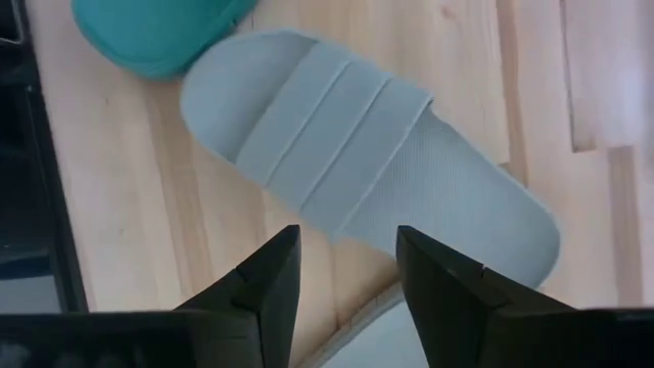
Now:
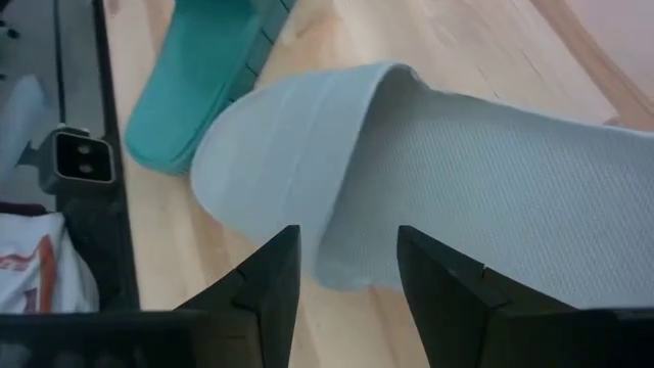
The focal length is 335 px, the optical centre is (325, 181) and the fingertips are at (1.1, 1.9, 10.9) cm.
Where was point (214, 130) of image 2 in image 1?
[213, 55]
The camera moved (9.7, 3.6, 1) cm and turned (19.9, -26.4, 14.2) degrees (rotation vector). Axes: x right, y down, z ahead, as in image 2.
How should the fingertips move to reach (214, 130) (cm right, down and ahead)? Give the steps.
In image 1: (213, 55)
Lens distortion: small
Corrected for the turn = (213, 55) rotated by (-19.9, 26.4, -14.2) degrees = (363, 190)
Disparity in x = 363 − 214 = 149 px
Pixels from centre = 363 − 325 = 38 px
Depth = (focal length × move right − pixels from centre × move ahead) / disparity = (335 × 9.7 − 38 × 1) / 149 = (3249.5 − 38) / 149 = 3211.5 / 149 = 21.6 cm
Right of the camera = (x − centre x) × depth / focal length = (214 − 325) × 21.6 / 335 = -7.2 cm
Down from the camera = (y − centre y) × depth / focal length = (130 − 181) × 21.6 / 335 = -3.3 cm
From the fingertips = (right, down, depth) − fingertips = (-7.2, -3.3, 21.6) − (1.1, 1.9, 10.9) = (-8.3, -5.2, 10.7) cm
Between the fingers? no
